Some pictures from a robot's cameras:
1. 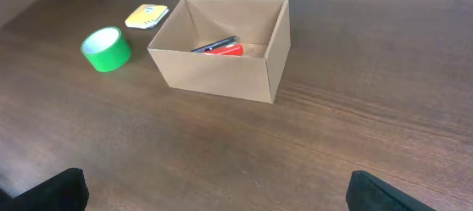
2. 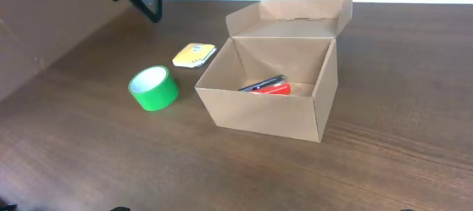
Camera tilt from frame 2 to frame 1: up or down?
Down
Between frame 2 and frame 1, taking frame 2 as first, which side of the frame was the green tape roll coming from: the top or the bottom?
The bottom
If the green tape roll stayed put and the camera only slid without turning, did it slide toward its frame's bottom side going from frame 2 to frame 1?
Yes
